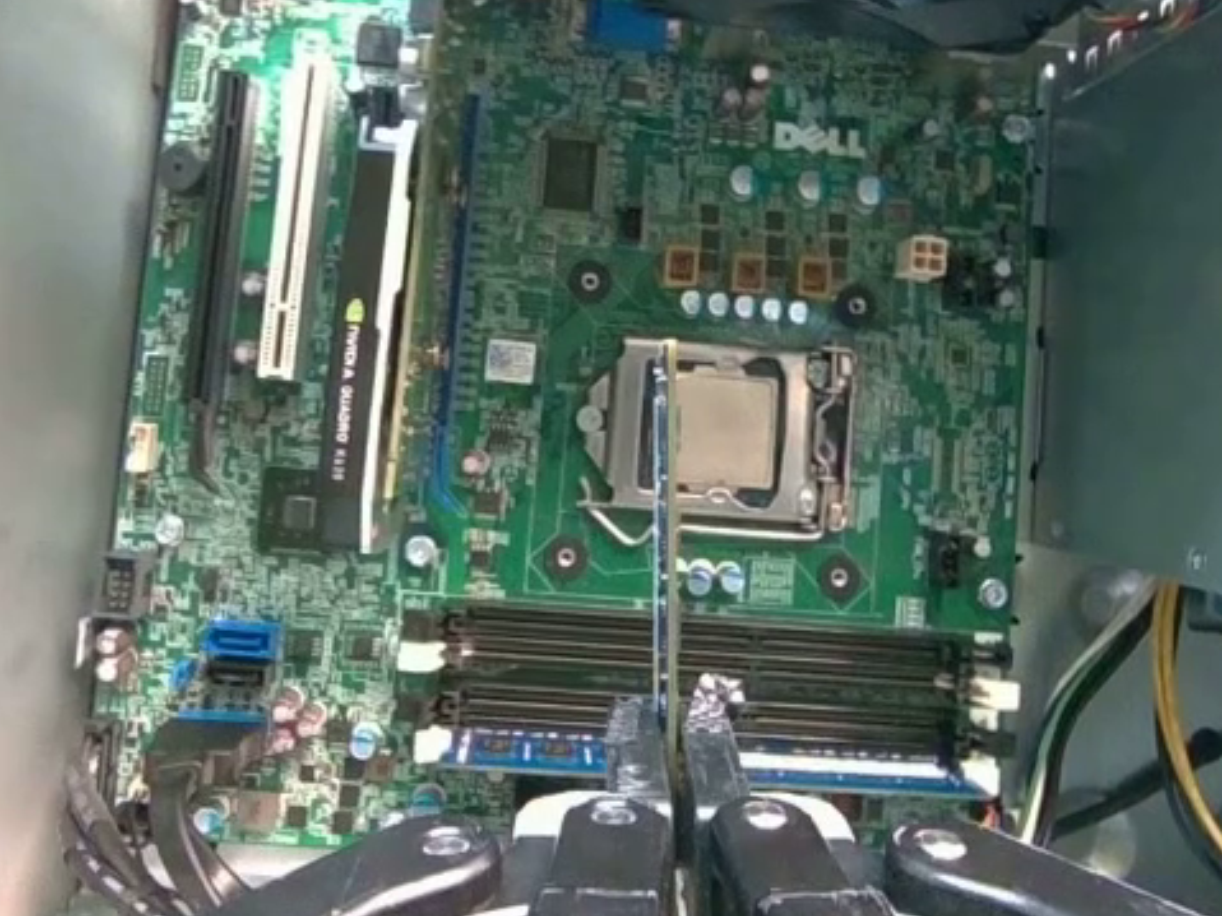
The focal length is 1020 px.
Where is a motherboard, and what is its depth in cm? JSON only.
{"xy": [394, 381], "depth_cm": 20.3}
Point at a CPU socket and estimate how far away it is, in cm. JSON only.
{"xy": [764, 414], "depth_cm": 27.4}
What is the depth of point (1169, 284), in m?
0.237
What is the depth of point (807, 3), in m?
0.235
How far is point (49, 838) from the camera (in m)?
0.249
